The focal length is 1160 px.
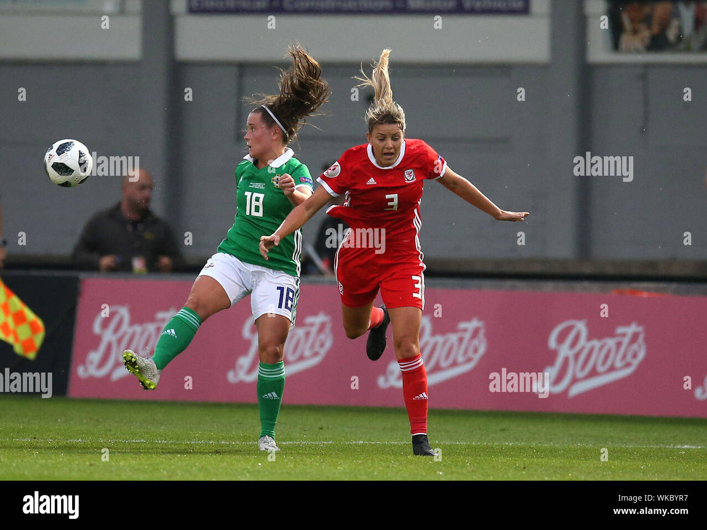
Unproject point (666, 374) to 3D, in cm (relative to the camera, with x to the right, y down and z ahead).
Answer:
(275, 96, 1014)

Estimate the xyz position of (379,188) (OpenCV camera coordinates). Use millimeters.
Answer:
(141, -426, 6422)

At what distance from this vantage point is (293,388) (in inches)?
416

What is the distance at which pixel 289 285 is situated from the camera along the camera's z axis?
6563mm

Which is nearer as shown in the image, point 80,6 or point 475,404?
point 475,404

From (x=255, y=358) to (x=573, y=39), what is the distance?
26.2ft

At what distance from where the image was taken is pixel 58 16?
17039 mm

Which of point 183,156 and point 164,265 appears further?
point 183,156

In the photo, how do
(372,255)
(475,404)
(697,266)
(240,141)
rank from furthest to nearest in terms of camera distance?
1. (240,141)
2. (697,266)
3. (475,404)
4. (372,255)

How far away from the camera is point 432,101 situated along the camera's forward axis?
16.9 meters

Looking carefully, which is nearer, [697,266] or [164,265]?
[164,265]

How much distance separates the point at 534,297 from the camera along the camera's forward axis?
10.5m

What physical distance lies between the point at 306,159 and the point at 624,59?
4793 mm

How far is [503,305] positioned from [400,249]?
4.03 meters

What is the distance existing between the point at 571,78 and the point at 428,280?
6.14 m

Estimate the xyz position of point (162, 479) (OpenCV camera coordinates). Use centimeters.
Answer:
(-83, 93, 505)

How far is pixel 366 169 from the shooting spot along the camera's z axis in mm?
6422

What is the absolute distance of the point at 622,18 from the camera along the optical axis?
52.7 ft

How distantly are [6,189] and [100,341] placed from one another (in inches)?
298

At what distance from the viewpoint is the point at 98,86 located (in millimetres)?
17194

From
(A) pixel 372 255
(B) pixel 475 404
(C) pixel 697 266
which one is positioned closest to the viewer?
(A) pixel 372 255

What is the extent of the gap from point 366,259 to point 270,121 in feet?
3.19

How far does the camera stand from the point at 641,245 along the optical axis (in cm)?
1645
